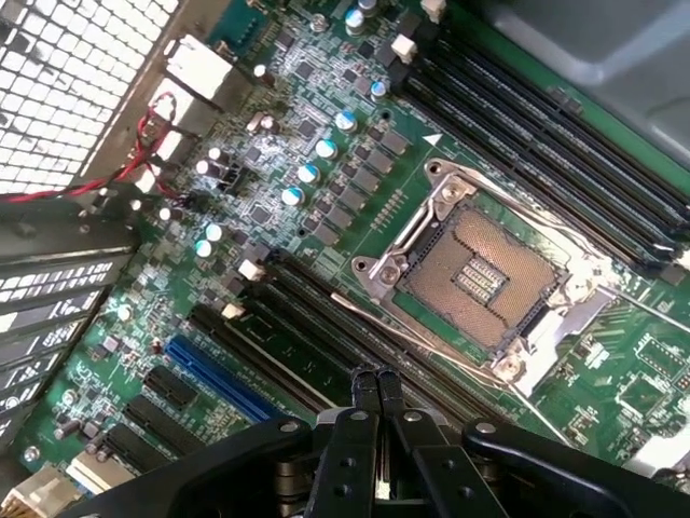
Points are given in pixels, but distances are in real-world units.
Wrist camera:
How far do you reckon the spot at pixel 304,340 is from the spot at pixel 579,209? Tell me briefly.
Looks like 5.4 inches.
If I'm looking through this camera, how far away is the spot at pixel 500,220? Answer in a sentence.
It's about 7.5 inches away.
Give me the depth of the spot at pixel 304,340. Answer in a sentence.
It's roughly 7.9 inches from the lens.
